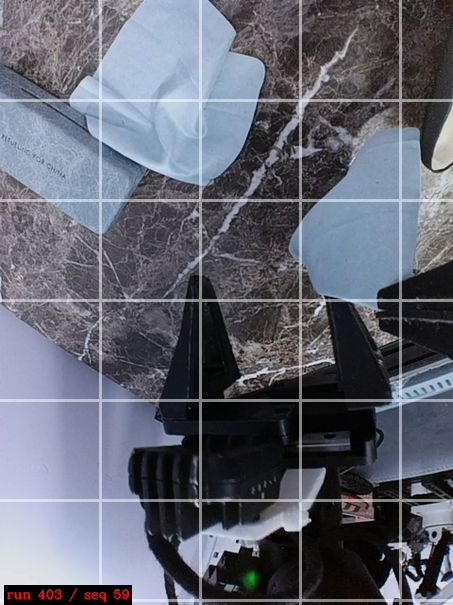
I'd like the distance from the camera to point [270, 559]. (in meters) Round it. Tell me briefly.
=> 0.16 m.
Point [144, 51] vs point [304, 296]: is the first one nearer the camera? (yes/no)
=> Yes.
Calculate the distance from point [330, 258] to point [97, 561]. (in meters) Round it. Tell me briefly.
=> 0.60 m or so.
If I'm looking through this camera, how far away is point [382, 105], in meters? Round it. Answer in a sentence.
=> It's about 0.15 m away.
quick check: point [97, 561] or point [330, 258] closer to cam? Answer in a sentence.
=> Point [330, 258] is nearer.
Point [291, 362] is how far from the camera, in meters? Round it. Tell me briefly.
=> About 0.36 m from the camera.
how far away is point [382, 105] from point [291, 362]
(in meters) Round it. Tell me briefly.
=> Estimated: 0.27 m.
